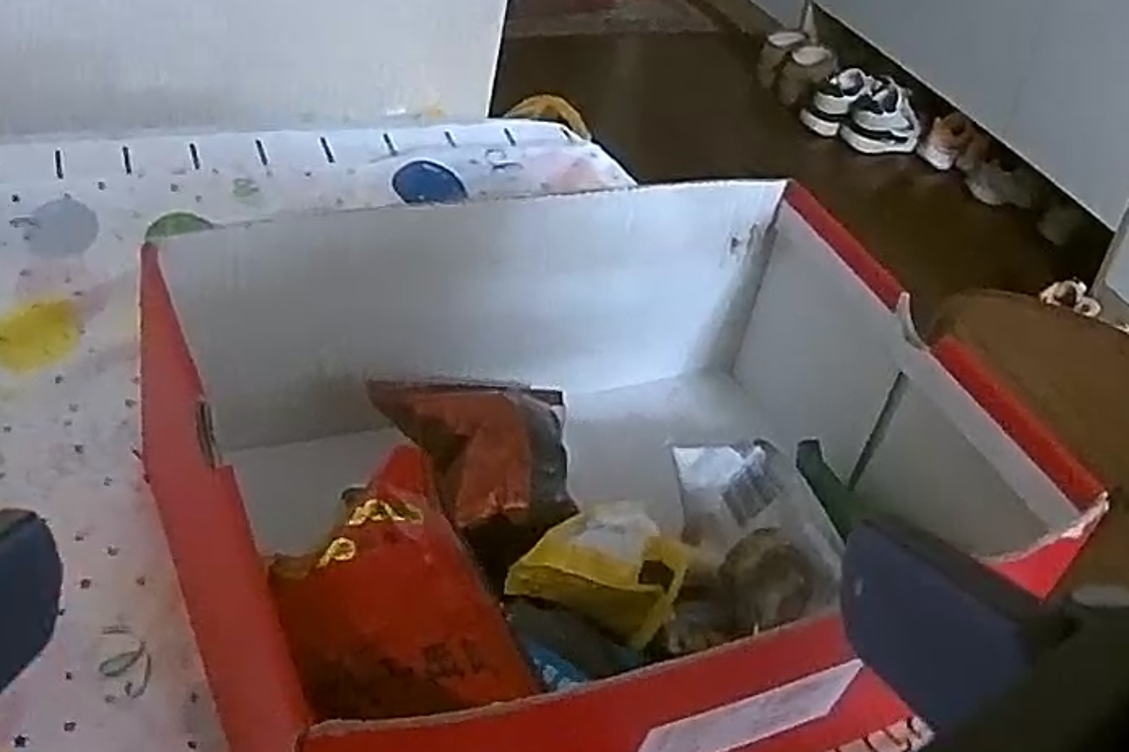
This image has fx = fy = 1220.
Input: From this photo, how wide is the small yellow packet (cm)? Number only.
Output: 4.8
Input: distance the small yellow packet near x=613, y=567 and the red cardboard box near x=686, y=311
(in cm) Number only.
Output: 17.8
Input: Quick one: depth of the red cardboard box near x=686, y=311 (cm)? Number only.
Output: 52.4
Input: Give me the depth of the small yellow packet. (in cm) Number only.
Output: 36.9
